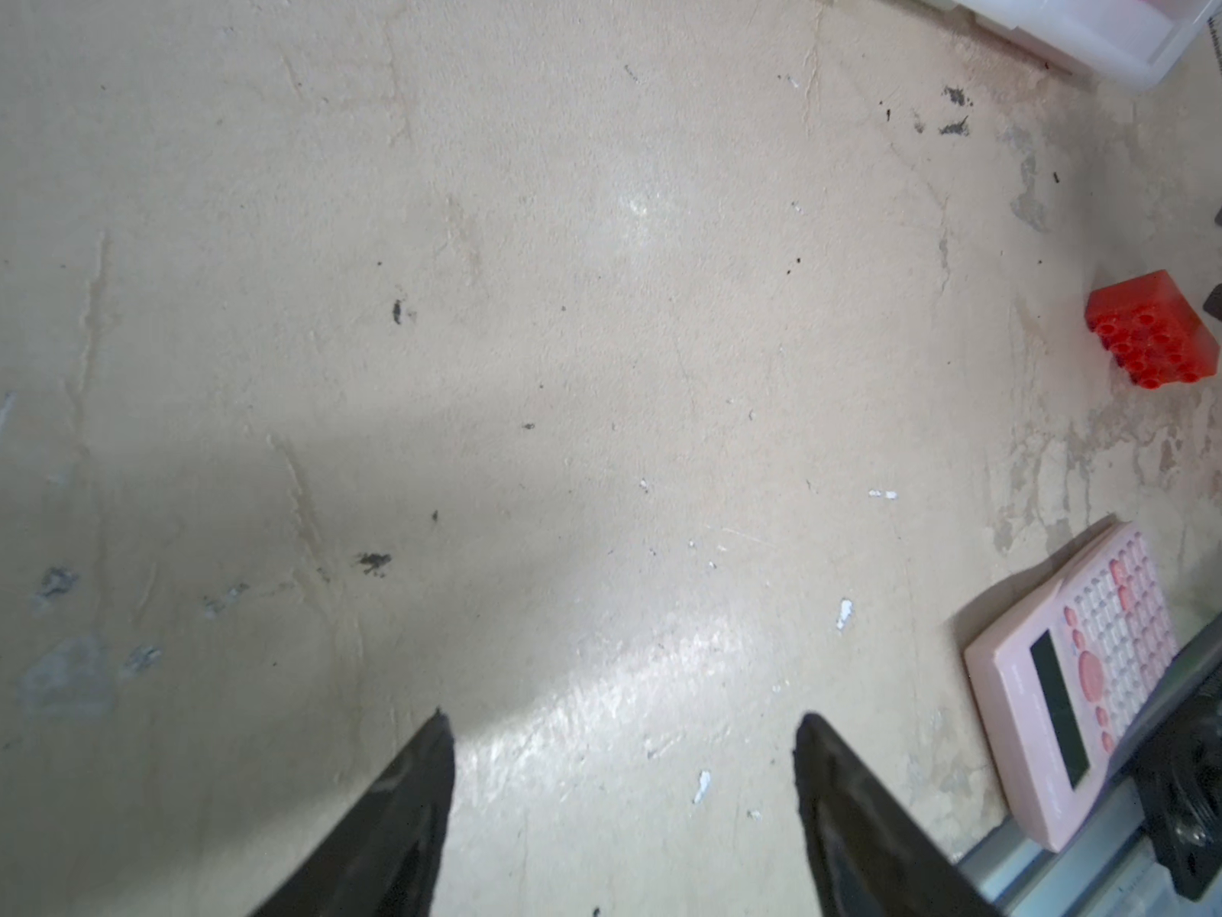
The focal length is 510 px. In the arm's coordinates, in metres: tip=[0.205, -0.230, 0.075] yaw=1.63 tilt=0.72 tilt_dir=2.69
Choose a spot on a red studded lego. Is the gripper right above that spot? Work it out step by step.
Red studded lego: at (1143, 319)
Going straight down, the gripper lands at: (534, 659)
Error right in the picture ≈ 0.318 m
Error up in the picture ≈ 0.135 m
Picture right, in the arm's axes = (cos(yaw), sin(yaw)) = (cos(1.63), sin(1.63)) = (-0.059, 0.998)
Picture up, in the arm's axes = (-sin(yaw), cos(yaw)) = (-0.998, -0.059)
Move = error right × picture right + error up × picture up = 0.318 × (-0.059, 0.998) + 0.135 × (-0.998, -0.059) = (-0.153, 0.309) m
New position = tip + move = (0.205, -0.230) + (-0.153, 0.309) = (0.052, 0.079) m
Length of the move = √((-0.153)² + 0.309²) = 0.345 m
Lined up (within 0.02 m)? 0.345 ≥ 0.02, so no
